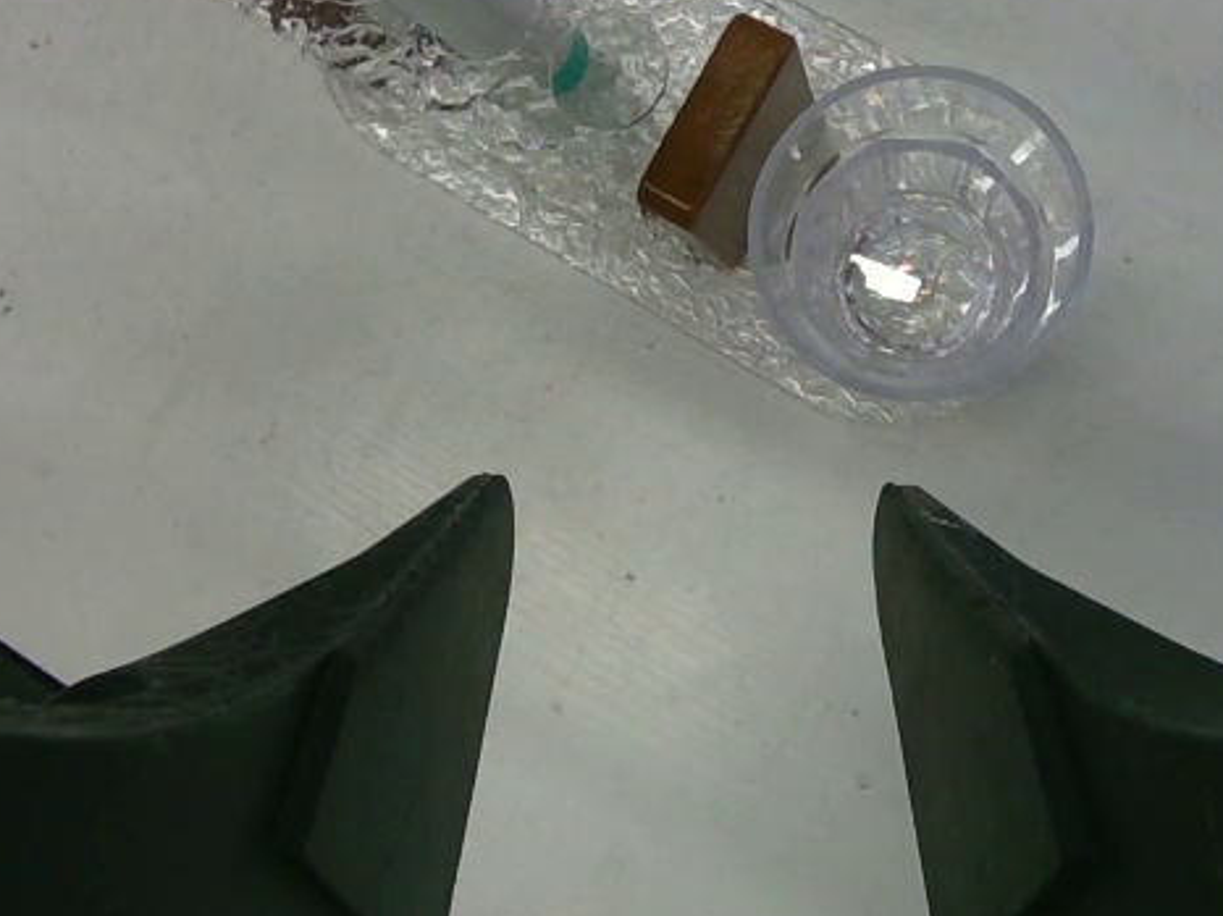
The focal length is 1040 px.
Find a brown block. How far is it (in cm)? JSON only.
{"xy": [751, 90], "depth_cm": 27.4}
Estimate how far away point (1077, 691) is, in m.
0.07
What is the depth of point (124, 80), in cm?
40.8
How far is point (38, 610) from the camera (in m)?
0.40
